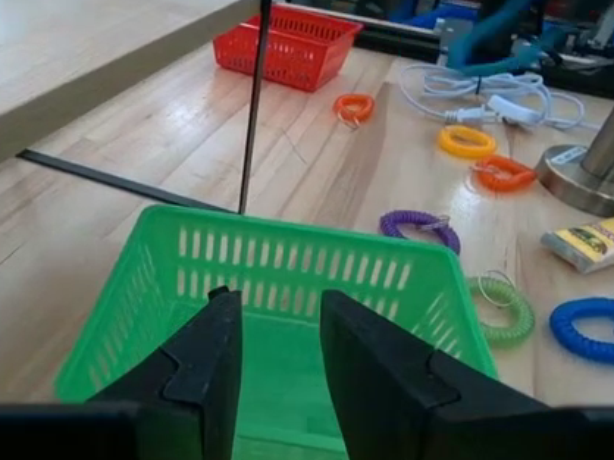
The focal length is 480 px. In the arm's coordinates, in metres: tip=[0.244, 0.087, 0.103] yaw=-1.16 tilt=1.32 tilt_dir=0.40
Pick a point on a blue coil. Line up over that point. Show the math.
Blue coil: pixel (604, 351)
Where the gripper would land: below the picture
Offset right in the picture ≈ 0.193 m
Offset up in the picture ≈ 0.095 m
Picture right, in the arm's axes = (cos(yaw), sin(yaw)) = (cos(-1.16), sin(-1.16)) = (0.399, -0.917)
Picture up, in the arm's axes = (-sin(yaw), cos(yaw)) = (0.917, 0.399)
Move = offset right × picture right + offset up × picture up = 0.193 × (0.399, -0.917) + 0.095 × (0.917, 0.399) = (0.164, -0.139) m
New position = tip + move = (0.244, 0.087) + (0.164, -0.139) = (0.408, -0.052) m
Length of the move = √(0.164² + (-0.139)²) = 0.215 m
Lined up to begin with (within 0.02 m)? 0.215 ≥ 0.02, so no
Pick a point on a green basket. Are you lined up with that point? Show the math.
Green basket: pixel (196, 250)
Where the gripper would land: below the picture
Offset right in the picture ≈ -0.030 m
Offset up in the picture ≈ 0.119 m
Picture right, in the arm's axes = (cos(yaw), sin(yaw)) = (cos(-1.16), sin(-1.16)) = (0.399, -0.917)
Picture up, in the arm's axes = (-sin(yaw), cos(yaw)) = (0.917, 0.399)
Move = offset right × picture right + offset up × picture up = -0.030 × (0.399, -0.917) + 0.119 × (0.917, 0.399) = (0.097, 0.075) m
New position = tip + move = (0.244, 0.087) + (0.097, 0.075) = (0.341, 0.162) m
Length of the move = √(0.097² + 0.075²) = 0.123 m
Lined up (within 0.02 m)? 0.123 ≥ 0.02, so no
